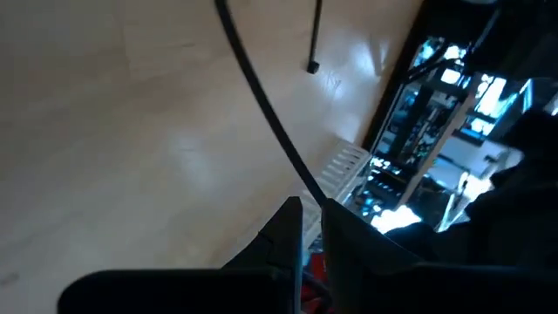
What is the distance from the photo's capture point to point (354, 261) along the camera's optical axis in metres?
0.065

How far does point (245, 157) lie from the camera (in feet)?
0.670

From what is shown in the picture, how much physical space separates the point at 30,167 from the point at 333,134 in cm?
31.3

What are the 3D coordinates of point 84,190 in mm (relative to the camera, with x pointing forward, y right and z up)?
(109, -76, -12)

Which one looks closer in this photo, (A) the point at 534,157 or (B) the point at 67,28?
(B) the point at 67,28

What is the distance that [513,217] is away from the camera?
141 millimetres

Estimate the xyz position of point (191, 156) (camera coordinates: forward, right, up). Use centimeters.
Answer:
(15.3, -4.8, 0.1)

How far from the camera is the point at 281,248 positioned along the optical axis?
0.214 ft

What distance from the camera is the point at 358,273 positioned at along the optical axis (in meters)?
0.063

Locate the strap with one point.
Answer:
(295, 157)

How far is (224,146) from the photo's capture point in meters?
0.175

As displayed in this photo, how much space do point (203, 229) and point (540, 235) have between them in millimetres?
194

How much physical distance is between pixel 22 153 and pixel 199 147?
0.257ft

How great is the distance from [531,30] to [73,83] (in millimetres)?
468

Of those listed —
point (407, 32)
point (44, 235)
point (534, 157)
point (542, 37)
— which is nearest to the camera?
point (44, 235)

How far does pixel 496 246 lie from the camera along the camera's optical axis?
13.7cm

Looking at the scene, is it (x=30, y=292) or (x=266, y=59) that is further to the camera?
(x=266, y=59)

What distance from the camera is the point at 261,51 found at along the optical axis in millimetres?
157
